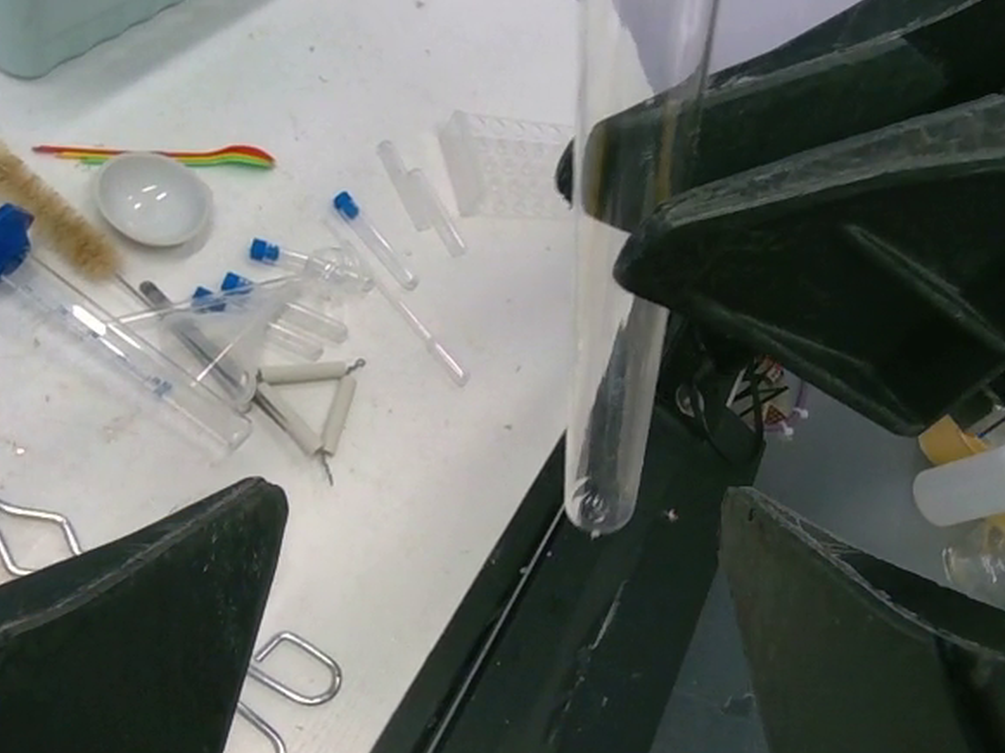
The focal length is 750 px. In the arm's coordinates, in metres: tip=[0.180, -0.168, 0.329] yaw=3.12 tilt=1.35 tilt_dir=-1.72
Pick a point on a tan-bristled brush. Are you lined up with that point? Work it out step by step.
Tan-bristled brush: at (11, 180)
Going straight down, the gripper lands at: (224, 660)
Error right in the picture ≈ -0.162 m
Error up in the picture ≈ 0.246 m
Picture right, in the arm's axes = (cos(yaw), sin(yaw)) = (cos(3.12), sin(3.12)) = (-1.000, 0.022)
Picture up, in the arm's axes = (-sin(yaw), cos(yaw)) = (-0.022, -1.000)
Move = error right × picture right + error up × picture up = -0.162 × (-1.000, 0.022) + 0.246 × (-0.022, -1.000) = (0.157, -0.250) m
New position = tip + move = (0.180, -0.168) + (0.157, -0.250) = (0.337, -0.418) m
Length of the move = √(0.157² + (-0.250)²) = 0.295 m
Lined up (within 0.02 m)? 0.295 ≥ 0.02, so no
